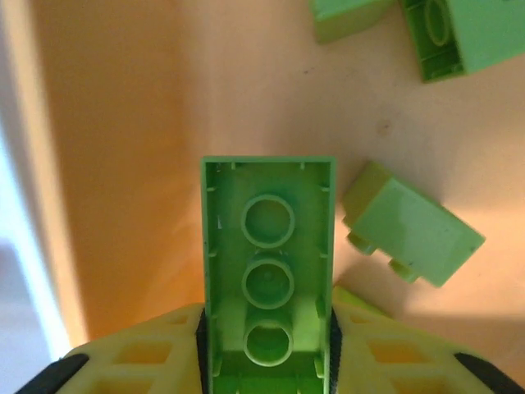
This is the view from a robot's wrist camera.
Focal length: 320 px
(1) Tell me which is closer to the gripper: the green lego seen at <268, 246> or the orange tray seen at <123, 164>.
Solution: the green lego
